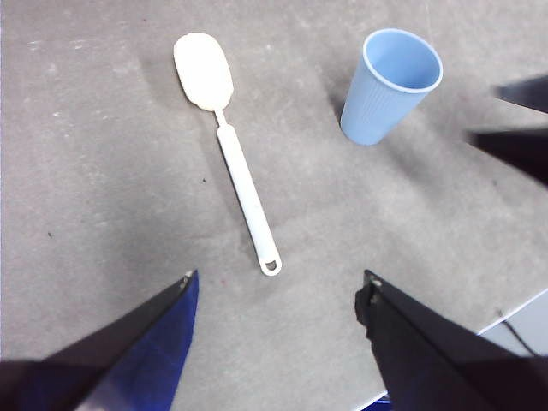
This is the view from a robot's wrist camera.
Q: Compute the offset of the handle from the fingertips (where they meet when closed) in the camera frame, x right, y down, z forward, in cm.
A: (-1.4, 1.3, 23.7)
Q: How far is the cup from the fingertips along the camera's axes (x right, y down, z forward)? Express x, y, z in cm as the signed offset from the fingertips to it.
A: (12.8, -17.4, 28.6)
